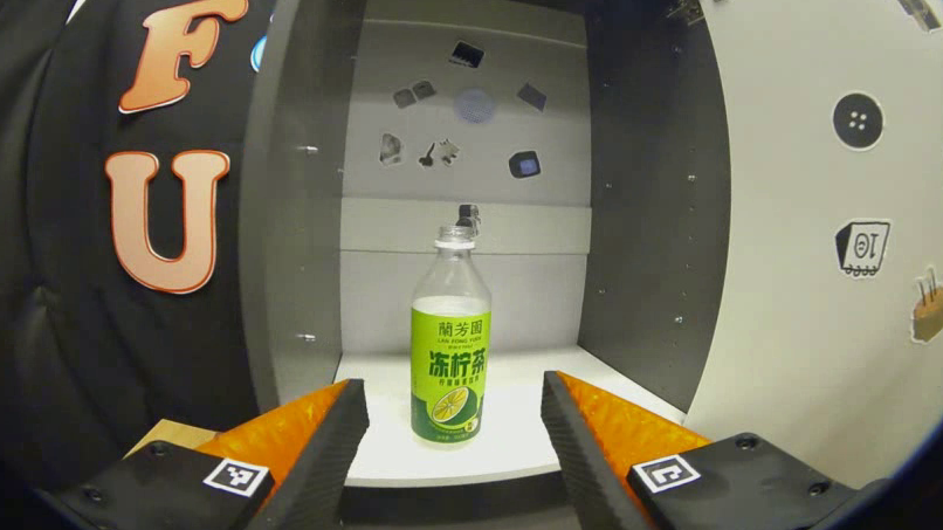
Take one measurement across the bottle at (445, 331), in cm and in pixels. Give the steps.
Actual size ≈ 5.9 cm
Edge pixels: (412, 330), (489, 333)
Size in the image = √((489 - 412)² + (333 - 330)²) = 77 px
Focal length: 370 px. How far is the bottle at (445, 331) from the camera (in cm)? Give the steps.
Depth = focal length · actual size / size in the image = 370 · 5.9 / 77 = 28.4 cm
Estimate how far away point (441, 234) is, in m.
0.30
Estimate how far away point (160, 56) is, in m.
0.57
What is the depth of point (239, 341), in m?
0.61
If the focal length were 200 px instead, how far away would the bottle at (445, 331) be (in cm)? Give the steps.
Depth = focal length · actual size / size in the image = 200 · 5.9 / 77 = 15.3 cm
